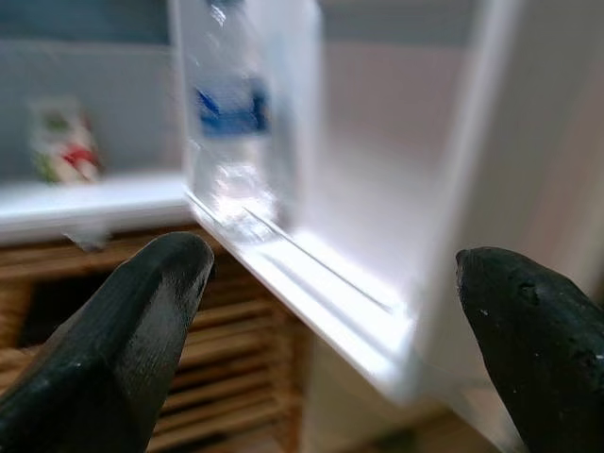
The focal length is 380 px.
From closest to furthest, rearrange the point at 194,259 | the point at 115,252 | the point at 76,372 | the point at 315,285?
the point at 76,372, the point at 194,259, the point at 315,285, the point at 115,252

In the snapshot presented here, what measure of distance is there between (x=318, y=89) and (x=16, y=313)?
53.4 centimetres

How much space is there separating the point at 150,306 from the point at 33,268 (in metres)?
0.489

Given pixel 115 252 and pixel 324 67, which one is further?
pixel 115 252

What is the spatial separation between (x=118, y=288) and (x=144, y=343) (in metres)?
0.011

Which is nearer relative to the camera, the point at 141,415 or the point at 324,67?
the point at 141,415

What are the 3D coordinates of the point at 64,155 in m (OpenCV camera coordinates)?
(-0.334, -0.094, 0.531)

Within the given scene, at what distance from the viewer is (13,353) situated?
521 mm

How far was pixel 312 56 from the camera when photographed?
32.4 cm

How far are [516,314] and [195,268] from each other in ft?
0.231

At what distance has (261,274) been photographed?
331mm

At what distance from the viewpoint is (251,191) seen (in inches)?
14.12

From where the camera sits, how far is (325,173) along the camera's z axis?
1.120 ft

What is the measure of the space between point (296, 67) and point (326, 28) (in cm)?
4.5

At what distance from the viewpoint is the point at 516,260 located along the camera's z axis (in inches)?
3.18

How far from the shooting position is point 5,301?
1.748 ft

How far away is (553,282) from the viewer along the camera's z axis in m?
0.071

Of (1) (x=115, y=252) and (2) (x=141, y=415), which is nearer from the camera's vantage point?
(2) (x=141, y=415)

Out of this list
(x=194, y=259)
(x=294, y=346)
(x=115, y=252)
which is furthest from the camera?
(x=294, y=346)

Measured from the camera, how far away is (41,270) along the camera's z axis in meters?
0.453

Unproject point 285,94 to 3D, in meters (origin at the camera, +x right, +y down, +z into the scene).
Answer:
(-0.016, -0.118, 0.352)

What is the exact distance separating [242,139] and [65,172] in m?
0.349

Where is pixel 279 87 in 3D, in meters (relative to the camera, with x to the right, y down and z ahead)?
(-0.021, -0.124, 0.351)
